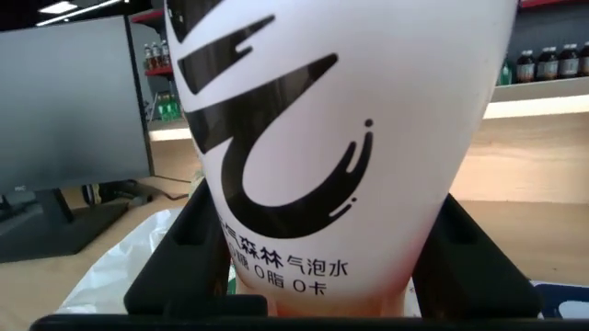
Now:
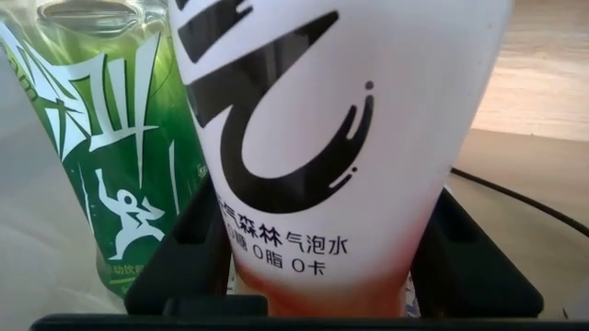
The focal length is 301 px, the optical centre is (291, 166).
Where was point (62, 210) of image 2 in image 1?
hidden
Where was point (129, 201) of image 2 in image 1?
hidden
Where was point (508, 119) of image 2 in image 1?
[485, 190]
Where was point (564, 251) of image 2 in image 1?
hidden
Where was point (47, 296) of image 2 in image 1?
out of view
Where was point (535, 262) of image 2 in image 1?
hidden
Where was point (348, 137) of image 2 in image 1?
moved
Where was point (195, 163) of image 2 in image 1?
hidden
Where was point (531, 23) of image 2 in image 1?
[483, 125]
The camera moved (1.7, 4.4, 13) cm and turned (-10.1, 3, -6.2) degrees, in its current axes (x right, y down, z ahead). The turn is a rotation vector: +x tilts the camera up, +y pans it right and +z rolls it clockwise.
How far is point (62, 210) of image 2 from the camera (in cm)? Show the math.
Match in image 1: hidden, so can't triangulate
Depth ≈ 16.7 cm
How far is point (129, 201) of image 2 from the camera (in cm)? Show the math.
Match in image 1: hidden, so can't triangulate
Depth ≈ 12.6 cm
